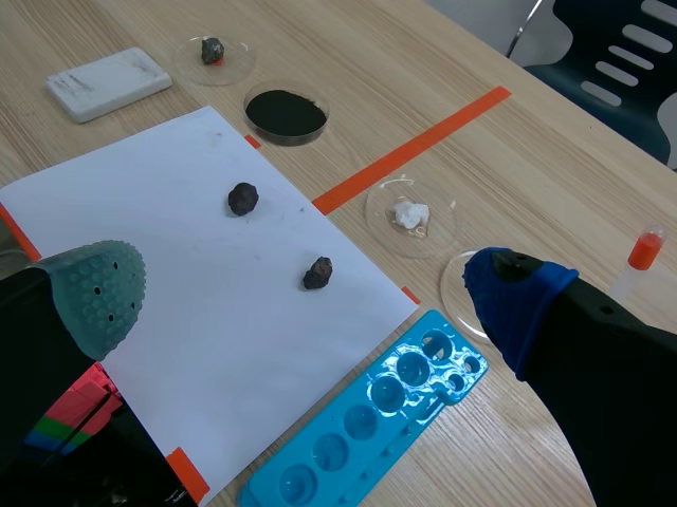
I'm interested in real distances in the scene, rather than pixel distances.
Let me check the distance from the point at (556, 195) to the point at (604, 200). 5.9 cm
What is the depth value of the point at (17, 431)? 7.9 cm
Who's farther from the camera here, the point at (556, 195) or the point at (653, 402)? the point at (556, 195)
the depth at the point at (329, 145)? 42.8 cm
